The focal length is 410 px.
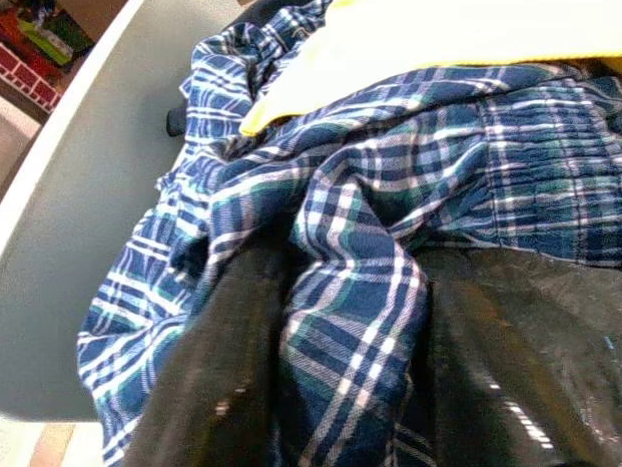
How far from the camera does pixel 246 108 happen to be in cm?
20.5

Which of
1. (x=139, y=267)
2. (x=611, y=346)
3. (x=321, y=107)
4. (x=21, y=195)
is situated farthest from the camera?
(x=21, y=195)

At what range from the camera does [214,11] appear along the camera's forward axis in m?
0.373

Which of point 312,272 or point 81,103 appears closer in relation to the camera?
point 312,272

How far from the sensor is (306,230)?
0.300ft

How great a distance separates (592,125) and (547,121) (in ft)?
0.036

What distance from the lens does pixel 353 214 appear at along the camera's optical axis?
0.303 feet

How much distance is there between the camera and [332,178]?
0.319 feet

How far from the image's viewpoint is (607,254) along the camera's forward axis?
10.6 cm

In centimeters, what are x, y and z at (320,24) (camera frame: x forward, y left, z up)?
(26.1, -0.6, 13.3)

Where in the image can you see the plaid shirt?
[394, 196]

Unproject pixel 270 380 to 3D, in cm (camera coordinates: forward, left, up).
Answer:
(7.2, 0.7, -2.6)

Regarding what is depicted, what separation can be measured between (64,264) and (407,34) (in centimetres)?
20.0

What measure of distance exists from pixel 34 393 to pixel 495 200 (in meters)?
0.217

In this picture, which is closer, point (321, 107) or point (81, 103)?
point (321, 107)

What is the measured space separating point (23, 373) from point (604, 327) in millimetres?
230

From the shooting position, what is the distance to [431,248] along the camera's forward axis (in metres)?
0.111

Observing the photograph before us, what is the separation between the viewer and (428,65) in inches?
4.85
